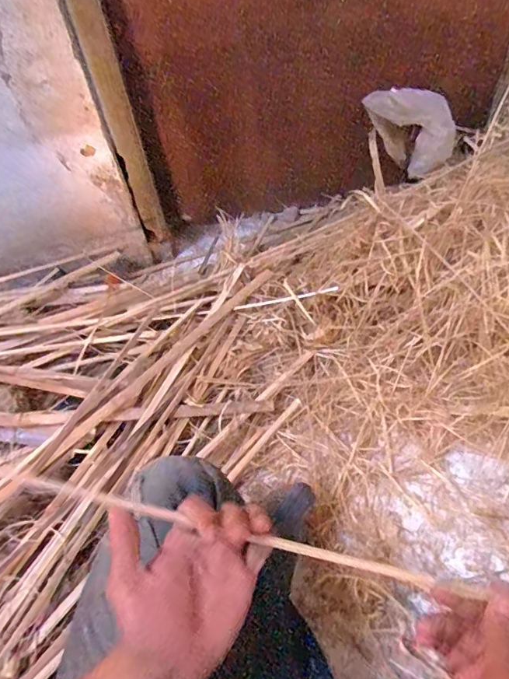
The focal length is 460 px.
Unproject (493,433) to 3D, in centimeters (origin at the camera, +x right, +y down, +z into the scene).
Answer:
(37.8, 14.9, 71.4)

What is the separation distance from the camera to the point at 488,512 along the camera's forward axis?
658 mm

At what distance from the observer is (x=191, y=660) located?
0.327 metres

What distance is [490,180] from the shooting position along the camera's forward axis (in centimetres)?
82.7

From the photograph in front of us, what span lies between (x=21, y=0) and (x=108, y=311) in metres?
0.507

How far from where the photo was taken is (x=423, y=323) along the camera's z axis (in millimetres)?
789

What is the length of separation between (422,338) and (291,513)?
381 millimetres

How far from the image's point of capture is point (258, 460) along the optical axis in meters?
0.745

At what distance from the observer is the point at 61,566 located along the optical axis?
0.634 metres

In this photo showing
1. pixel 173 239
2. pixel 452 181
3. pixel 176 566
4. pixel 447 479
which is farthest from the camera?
pixel 173 239

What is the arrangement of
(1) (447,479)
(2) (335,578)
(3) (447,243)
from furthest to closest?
(3) (447,243) > (1) (447,479) > (2) (335,578)

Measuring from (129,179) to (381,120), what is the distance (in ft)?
1.831

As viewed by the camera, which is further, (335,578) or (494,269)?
(494,269)

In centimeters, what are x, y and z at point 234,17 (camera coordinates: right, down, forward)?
(-4.1, -67.1, 98.9)

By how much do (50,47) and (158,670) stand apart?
0.886m

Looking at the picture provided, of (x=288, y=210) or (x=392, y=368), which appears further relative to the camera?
(x=288, y=210)

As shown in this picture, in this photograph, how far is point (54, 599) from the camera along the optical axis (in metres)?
0.615

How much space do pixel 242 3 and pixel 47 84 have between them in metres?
0.444

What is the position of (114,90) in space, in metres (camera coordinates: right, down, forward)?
(-0.254, -0.451, 0.862)

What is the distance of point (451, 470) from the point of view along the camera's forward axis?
2.329ft

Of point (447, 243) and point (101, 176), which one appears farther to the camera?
point (101, 176)

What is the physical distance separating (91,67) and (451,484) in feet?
2.936

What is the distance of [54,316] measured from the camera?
3.152 ft
